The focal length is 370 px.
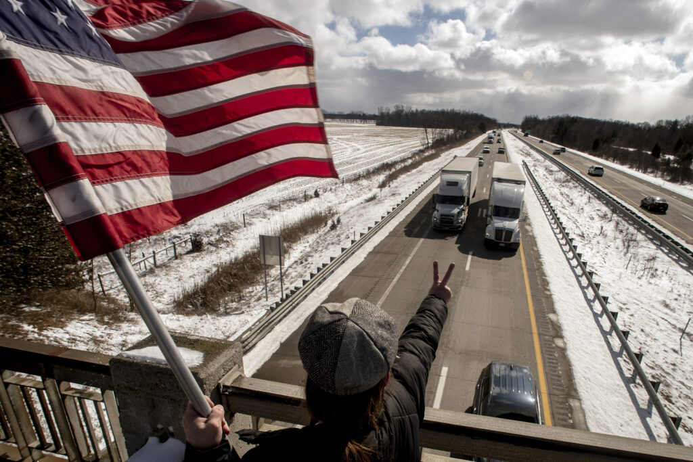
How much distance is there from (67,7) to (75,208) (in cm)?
138

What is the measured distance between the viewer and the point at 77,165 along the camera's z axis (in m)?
2.02

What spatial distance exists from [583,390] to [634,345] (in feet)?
14.4

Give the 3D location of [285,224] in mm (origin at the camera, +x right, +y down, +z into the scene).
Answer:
(-4629, -517, 27938)

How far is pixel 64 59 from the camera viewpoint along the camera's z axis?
90.6 inches

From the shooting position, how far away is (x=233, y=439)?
10.1ft

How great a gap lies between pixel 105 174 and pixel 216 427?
1.89 m

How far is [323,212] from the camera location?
31312 mm

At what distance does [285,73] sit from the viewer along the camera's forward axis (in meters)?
3.97

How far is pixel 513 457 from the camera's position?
237 cm

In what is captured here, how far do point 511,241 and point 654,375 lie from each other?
927 centimetres

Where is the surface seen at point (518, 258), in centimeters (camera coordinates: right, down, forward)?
(882, 139, 1880)

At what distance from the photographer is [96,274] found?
18.5 metres

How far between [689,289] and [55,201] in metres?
24.0

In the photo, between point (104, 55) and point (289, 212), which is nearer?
point (104, 55)

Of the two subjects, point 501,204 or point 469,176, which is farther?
point 469,176

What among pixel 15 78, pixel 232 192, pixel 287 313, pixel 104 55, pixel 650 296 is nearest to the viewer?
pixel 15 78

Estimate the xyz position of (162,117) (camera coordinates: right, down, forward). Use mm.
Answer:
(-1627, -1003, 3225)

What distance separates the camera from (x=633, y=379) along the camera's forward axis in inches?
392

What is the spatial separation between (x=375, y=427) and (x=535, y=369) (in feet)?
35.1

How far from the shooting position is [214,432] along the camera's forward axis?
1558 mm

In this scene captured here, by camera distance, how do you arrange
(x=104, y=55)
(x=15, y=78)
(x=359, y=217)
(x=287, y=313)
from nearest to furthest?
(x=15, y=78), (x=104, y=55), (x=287, y=313), (x=359, y=217)

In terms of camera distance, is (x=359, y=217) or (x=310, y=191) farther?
(x=310, y=191)
